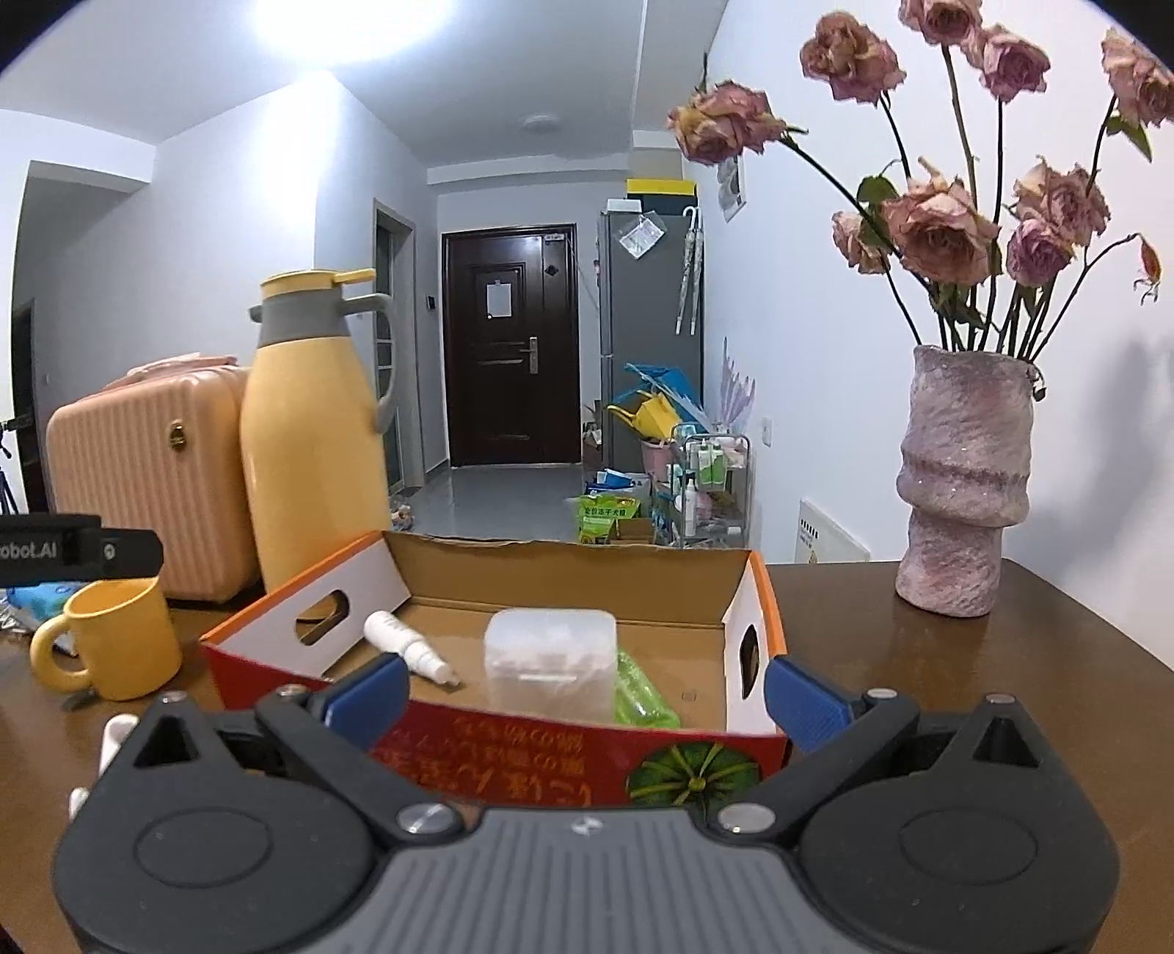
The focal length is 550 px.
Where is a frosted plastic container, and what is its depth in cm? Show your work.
Position in the image: (548, 660)
Endpoints: (485, 663), (616, 667)
Apparent span = √((616 − 485)² + (667 − 663)²) = 131 px
True span ≈ 6.5 cm
Depth = focal length × true span ÷ apparent span = 550 × 6.5 ÷ 131 = 27.3 cm
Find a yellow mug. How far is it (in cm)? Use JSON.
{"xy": [152, 654], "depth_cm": 32.6}
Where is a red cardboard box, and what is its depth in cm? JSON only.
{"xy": [695, 614], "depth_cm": 44.2}
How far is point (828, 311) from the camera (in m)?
1.21
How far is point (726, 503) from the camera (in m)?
2.08
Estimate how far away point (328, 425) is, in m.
0.43
